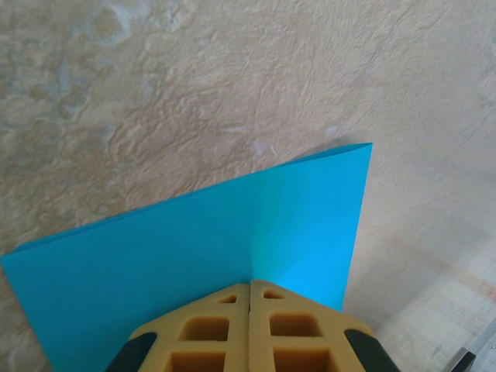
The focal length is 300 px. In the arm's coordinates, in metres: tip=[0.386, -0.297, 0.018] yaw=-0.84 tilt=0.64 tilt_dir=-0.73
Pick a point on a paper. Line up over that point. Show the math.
Paper: at (280, 225)
Where the gripper would land: (247, 294)
Offset right in the image ≈ 0.010 m
Offset up in the image ≈ 0.022 m
Image right, in the arm's axes = (cos(yaw), sin(yaw)) = (cos(-0.84), sin(-0.84)) = (0.667, -0.745)
Image up, in the arm's axes = (-sin(yaw), cos(yaw)) = (0.745, 0.667)
Move = offset right × image right + offset up × image up = 0.010 × (0.667, -0.745) + 0.022 × (0.745, 0.667) = (0.023, 0.007) m
Goal = tip + move = (0.386, -0.297) + (0.023, 0.007) = (0.409, -0.290) m
Distance to move = √(0.023² + 0.007²) = 0.024 m
Already lined up (within 0.02 m)? 0.024 ≥ 0.02, so no
